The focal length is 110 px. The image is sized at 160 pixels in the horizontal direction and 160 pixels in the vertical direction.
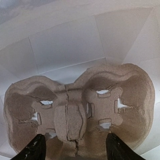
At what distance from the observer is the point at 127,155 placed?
0.185 ft

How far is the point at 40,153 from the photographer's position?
0.249 ft

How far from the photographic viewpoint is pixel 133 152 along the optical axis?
0.193ft

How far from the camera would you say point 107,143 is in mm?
90

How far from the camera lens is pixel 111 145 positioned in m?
0.079

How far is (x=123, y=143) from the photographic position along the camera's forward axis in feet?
0.231

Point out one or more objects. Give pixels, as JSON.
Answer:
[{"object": "cup carrier", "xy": [99, 96]}]
